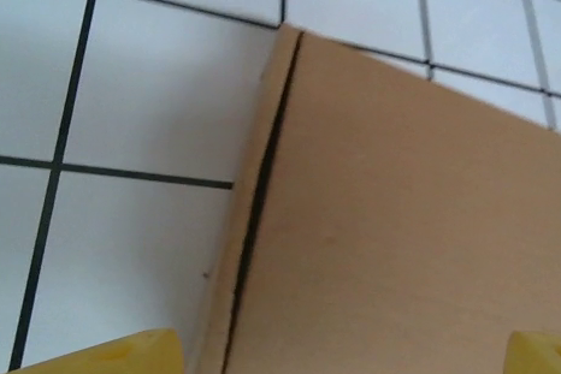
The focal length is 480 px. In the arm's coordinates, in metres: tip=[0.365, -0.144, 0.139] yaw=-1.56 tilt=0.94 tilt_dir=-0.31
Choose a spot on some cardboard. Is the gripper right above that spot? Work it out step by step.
Cardboard: pixel (414, 225)
Going straight down, the gripper lands at: (246, 367)
Gap right in the picture ≈ 0.067 m
Gap up in the picture ≈ 0.058 m
Picture right, in the arm's axes = (cos(yaw), sin(yaw)) = (cos(-1.56), sin(-1.56)) = (0.011, -1.000)
Picture up, in the arm's axes = (-sin(yaw), cos(yaw)) = (1.000, 0.011)
Move = gap right × picture right + gap up × picture up = 0.067 × (0.011, -1.000) + 0.058 × (1.000, 0.011) = (0.059, -0.066) m
Target = tip + move = (0.365, -0.144) + (0.059, -0.066) = (0.424, -0.210) m
Length of the move = √(0.059² + (-0.066)²) = 0.089 m
Lined up (within 0.02 m)? 0.089 ≥ 0.02, so no
